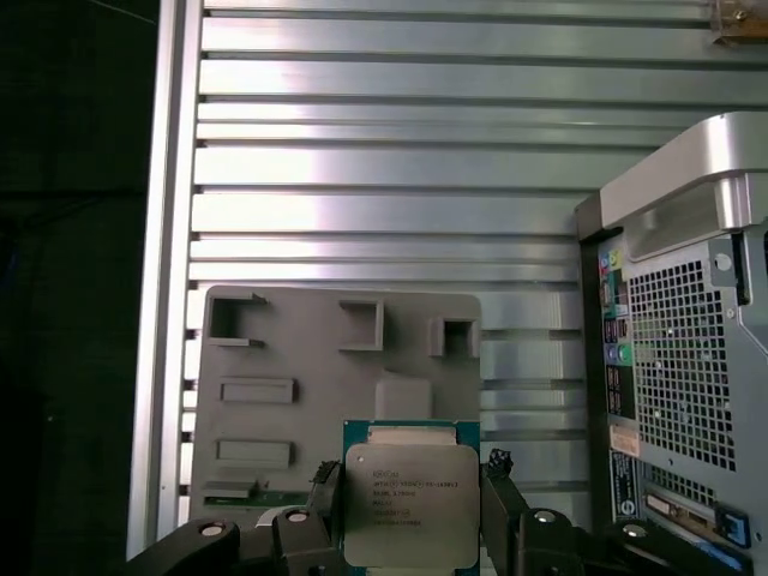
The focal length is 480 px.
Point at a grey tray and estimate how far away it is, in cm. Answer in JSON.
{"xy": [301, 348], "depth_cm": 37.2}
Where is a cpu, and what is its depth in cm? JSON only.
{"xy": [411, 515], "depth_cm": 14.8}
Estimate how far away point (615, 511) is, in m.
0.353
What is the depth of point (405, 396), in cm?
23.3
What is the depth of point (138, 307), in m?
1.203
